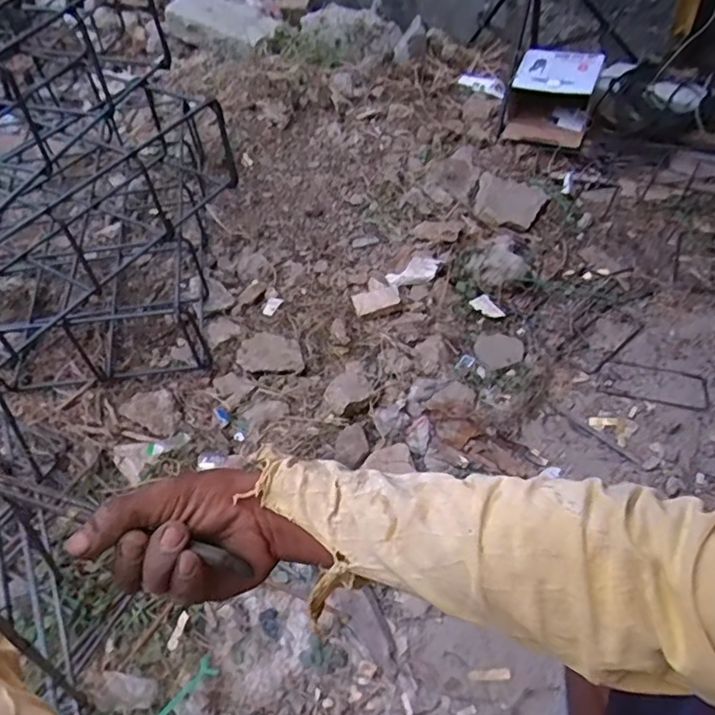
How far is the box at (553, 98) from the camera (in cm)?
163.6
